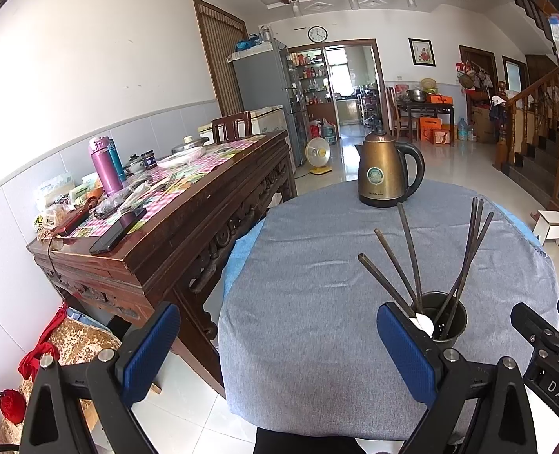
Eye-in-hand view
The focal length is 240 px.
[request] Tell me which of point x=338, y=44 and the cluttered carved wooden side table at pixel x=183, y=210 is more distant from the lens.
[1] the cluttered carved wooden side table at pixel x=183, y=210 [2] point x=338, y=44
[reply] [2] point x=338, y=44
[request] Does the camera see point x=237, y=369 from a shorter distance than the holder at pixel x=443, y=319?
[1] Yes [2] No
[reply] [2] No
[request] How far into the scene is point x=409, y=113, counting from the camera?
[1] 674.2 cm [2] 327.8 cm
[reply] [2] 327.8 cm
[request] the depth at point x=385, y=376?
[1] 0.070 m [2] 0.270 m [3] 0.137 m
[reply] [2] 0.270 m
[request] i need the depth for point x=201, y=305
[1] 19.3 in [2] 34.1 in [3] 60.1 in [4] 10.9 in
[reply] [1] 19.3 in
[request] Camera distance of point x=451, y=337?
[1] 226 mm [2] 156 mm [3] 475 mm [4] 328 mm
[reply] [1] 226 mm
